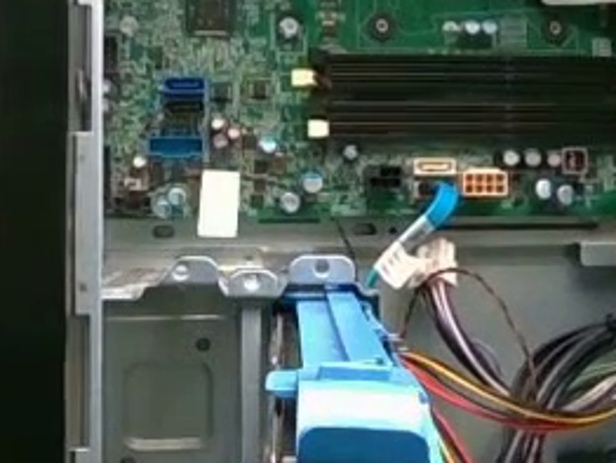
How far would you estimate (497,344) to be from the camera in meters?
0.401

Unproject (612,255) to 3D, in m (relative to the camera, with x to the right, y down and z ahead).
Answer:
(0.130, 0.010, 0.401)

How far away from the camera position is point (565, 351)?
360mm

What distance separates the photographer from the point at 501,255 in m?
0.402

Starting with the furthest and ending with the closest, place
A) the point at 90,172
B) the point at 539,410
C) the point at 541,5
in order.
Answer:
the point at 541,5 → the point at 539,410 → the point at 90,172

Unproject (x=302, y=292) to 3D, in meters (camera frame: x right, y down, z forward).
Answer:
(-0.002, 0.015, 0.238)

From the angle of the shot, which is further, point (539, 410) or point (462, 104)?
point (462, 104)

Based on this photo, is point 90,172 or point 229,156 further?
point 229,156

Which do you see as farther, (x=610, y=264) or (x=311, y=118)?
(x=610, y=264)

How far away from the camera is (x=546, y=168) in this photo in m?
0.390

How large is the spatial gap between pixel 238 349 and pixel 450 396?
0.330 feet

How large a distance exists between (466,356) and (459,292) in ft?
0.133

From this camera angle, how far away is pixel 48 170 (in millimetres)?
219

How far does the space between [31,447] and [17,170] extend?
0.065m

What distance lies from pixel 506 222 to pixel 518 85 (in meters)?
0.058

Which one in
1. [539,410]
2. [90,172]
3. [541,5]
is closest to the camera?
[90,172]

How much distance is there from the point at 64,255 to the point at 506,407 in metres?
0.175

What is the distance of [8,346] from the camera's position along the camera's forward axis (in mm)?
219

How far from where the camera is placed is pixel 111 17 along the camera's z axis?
374 millimetres

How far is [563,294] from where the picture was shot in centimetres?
40.6

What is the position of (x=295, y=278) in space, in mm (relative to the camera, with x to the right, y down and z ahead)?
(-3, 12, 238)

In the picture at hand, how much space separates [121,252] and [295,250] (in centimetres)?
7.1

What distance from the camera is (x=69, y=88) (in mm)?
220
